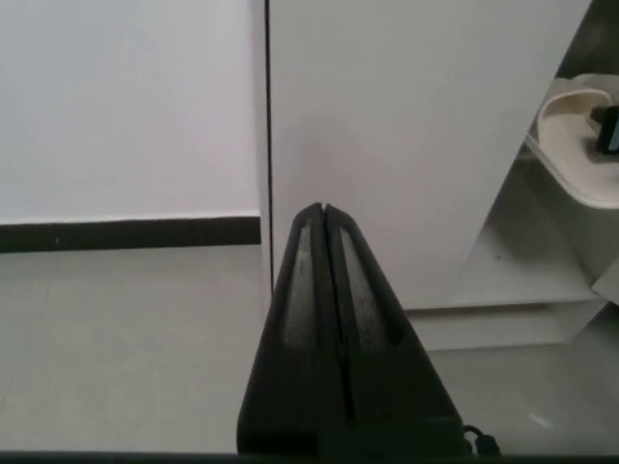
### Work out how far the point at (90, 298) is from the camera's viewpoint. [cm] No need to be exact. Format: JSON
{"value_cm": 61}

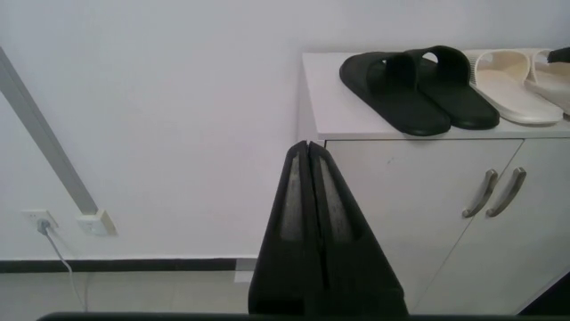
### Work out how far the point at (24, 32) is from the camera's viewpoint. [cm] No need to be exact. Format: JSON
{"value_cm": 43}

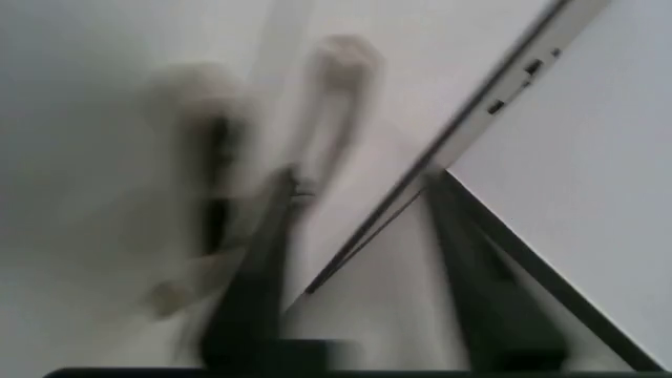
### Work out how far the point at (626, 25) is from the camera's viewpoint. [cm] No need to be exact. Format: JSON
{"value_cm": 69}

